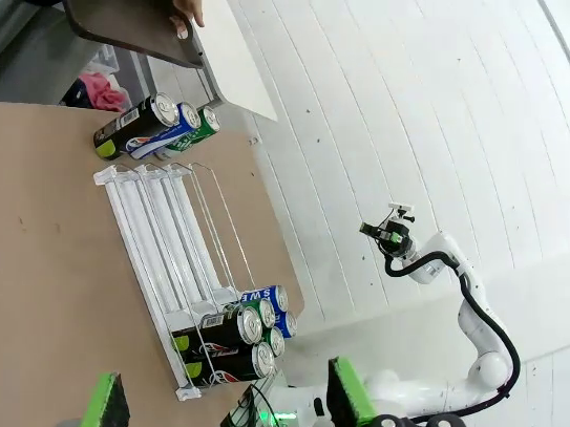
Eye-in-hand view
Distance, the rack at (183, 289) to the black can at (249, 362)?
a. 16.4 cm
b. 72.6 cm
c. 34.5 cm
a.
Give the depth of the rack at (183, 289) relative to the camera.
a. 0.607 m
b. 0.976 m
a.
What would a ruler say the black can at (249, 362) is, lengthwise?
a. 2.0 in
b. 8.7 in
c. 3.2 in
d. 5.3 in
d.
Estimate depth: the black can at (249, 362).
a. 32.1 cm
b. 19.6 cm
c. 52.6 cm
c.
